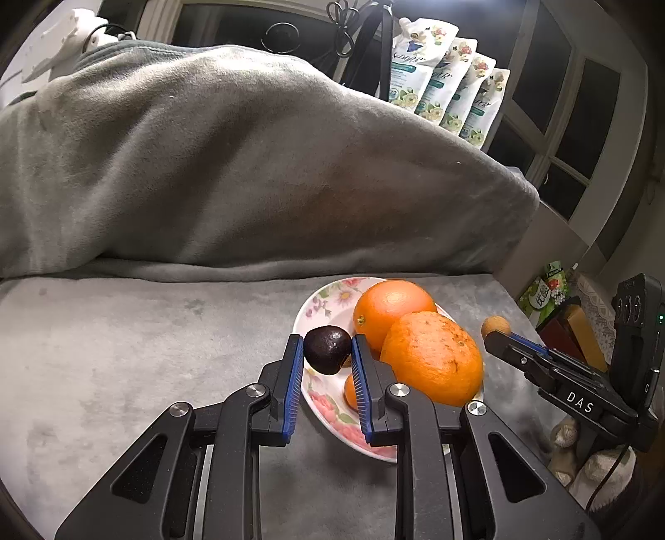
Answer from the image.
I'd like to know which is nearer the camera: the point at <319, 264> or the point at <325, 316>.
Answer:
the point at <325, 316>
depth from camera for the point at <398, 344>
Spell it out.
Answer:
one hundred forty-two millimetres
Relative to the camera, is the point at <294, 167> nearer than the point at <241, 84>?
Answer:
no
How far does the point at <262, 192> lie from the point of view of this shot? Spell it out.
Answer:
two hundred two millimetres
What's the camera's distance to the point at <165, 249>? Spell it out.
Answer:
two hundred seventeen millimetres
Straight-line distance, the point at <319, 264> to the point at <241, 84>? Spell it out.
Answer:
two hundred two millimetres
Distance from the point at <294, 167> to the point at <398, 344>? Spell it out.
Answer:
one hundred fifty-five millimetres
